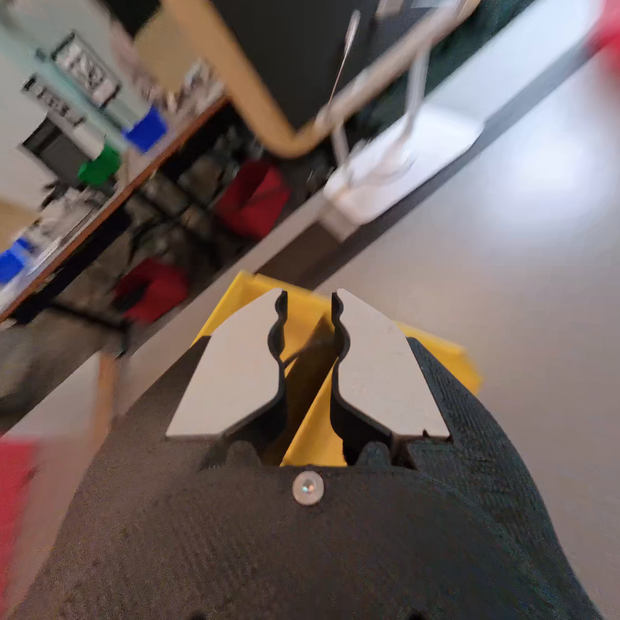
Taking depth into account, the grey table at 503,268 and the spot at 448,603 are 34 cm apart.
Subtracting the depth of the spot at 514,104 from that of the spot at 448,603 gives -36 cm.
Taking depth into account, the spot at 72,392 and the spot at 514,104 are 93 cm apart.
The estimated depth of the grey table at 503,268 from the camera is 30 cm.
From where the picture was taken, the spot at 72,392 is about 52 cm away.
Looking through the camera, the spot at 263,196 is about 160 cm away.
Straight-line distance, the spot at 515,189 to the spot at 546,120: 12 cm.
